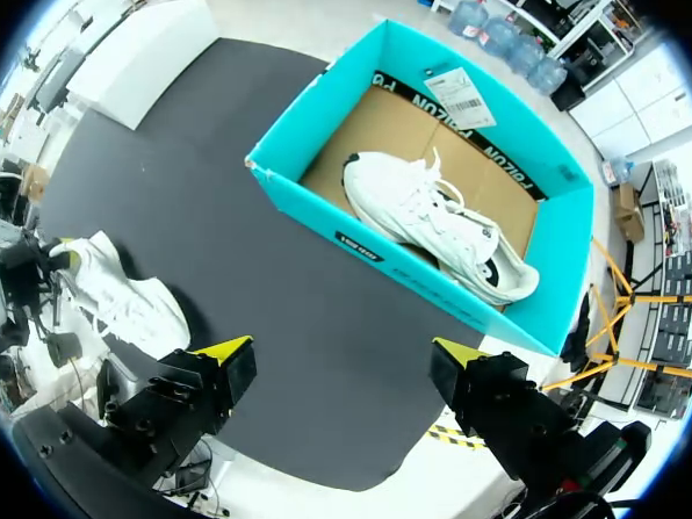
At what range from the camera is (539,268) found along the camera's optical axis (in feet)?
1.00

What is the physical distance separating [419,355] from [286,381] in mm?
203

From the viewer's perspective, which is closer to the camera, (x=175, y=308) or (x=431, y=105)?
(x=175, y=308)

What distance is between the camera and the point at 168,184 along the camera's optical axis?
325mm

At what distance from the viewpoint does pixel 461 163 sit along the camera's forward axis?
14.20 inches

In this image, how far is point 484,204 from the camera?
14.14 inches

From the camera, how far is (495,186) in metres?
0.36

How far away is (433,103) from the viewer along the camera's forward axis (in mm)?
327

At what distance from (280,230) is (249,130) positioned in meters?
0.18

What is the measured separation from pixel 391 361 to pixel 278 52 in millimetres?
609

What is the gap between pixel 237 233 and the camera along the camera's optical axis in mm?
331

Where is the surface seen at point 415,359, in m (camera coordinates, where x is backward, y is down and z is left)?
(-0.342, 0.152, -0.105)

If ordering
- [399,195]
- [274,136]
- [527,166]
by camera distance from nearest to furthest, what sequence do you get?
[274,136]
[399,195]
[527,166]

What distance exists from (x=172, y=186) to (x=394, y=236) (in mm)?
365

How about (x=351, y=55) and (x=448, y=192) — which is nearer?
(x=351, y=55)

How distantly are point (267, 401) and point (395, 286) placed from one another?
263mm

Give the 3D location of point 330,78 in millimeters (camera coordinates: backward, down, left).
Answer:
(-211, -193, 16)

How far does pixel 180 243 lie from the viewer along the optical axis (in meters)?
0.32

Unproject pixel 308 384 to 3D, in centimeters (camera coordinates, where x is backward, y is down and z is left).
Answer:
(-32.7, 18.5, 5.5)

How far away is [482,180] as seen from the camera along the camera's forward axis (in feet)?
1.19

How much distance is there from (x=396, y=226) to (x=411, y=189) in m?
0.05

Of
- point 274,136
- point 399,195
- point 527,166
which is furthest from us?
point 527,166

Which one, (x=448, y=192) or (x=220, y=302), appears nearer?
(x=220, y=302)
